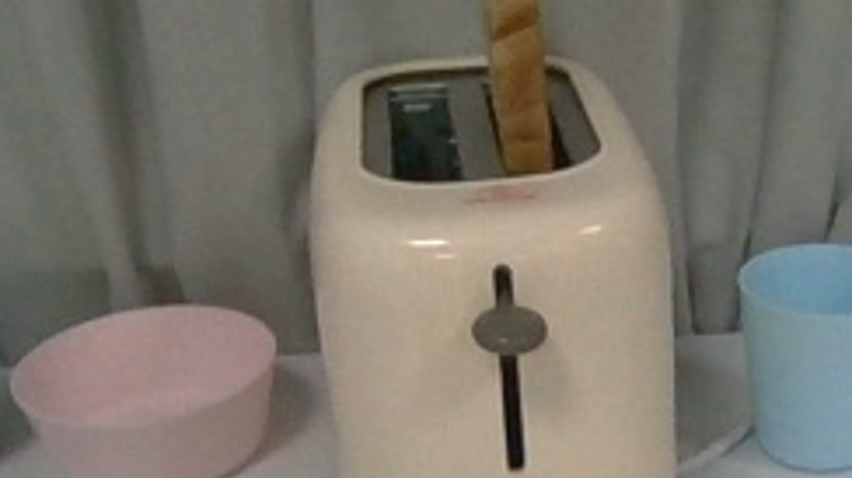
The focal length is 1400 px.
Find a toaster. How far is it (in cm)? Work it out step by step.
Pixel: (490, 301)
Endpoints: (323, 342), (672, 320)
Size in the image = sqrt((672 - 323)^2 + (342 - 320)^2) = 350 px
Real size: about 12.3 cm
Depth = focal length * real size / size in the image = 1400 * 12.3 / 350 = 49.2 cm
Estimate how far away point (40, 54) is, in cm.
62.2
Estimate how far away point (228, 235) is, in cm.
68.9
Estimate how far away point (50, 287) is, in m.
0.71
